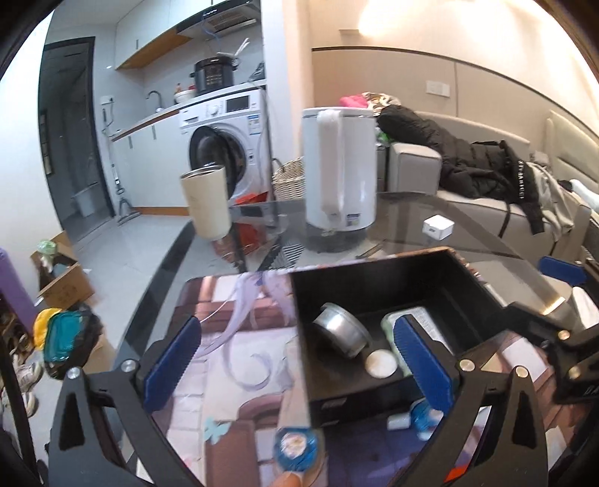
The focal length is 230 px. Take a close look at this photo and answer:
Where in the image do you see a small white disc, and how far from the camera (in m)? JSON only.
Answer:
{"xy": [381, 362], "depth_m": 0.183}

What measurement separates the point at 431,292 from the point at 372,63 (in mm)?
1609

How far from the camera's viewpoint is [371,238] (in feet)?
1.28

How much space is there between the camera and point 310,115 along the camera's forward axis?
1.110 ft

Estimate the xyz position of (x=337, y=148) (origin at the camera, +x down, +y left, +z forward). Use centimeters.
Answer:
(-13.9, -5.5, 29.6)

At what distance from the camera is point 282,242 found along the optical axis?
391 millimetres

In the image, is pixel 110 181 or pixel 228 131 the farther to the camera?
pixel 110 181

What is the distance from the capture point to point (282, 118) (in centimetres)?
104.7

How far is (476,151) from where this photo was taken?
86.3 centimetres

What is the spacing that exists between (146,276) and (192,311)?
1.11 metres

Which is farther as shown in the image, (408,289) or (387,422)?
(408,289)

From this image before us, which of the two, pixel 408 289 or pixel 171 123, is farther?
pixel 171 123

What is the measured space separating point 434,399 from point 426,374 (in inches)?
0.47

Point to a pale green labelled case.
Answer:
(420, 318)

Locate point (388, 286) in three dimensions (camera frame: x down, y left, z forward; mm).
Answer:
(38, -93, 221)

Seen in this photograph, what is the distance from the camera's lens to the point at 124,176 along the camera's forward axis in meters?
1.70

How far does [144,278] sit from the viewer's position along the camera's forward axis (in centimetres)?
107.1

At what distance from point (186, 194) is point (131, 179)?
2004mm

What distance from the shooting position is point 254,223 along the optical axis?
46.7cm

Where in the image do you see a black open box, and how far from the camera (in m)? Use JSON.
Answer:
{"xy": [378, 277], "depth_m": 0.213}
